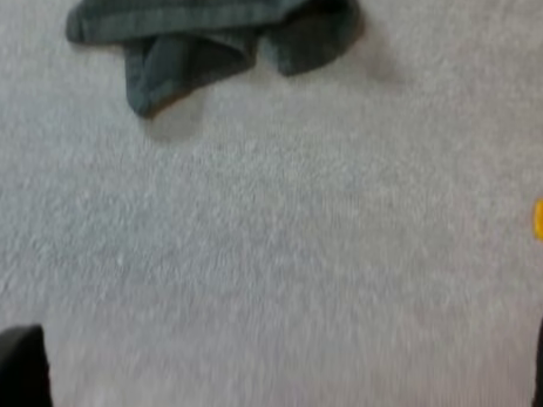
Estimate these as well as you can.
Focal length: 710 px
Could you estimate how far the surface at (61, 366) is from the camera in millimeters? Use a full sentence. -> The surface at (61, 366) has a depth from the camera of 391 mm.
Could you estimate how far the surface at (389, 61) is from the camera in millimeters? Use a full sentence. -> The surface at (389, 61) has a depth from the camera of 489 mm.
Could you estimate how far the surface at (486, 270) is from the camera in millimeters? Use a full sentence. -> The surface at (486, 270) has a depth from the camera of 422 mm.
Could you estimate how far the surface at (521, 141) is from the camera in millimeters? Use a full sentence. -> The surface at (521, 141) has a depth from the camera of 464 mm.
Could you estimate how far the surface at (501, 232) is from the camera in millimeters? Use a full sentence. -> The surface at (501, 232) has a depth from the camera of 434 mm.
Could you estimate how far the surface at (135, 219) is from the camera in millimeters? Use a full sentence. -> The surface at (135, 219) has a depth from the camera of 431 mm.
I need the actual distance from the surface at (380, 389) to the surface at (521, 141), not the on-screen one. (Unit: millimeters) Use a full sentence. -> The direct distance between the surface at (380, 389) and the surface at (521, 141) works out to 188 mm.
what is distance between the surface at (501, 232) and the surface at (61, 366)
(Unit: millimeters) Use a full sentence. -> The segment joining the surface at (501, 232) and the surface at (61, 366) has a length of 265 mm.
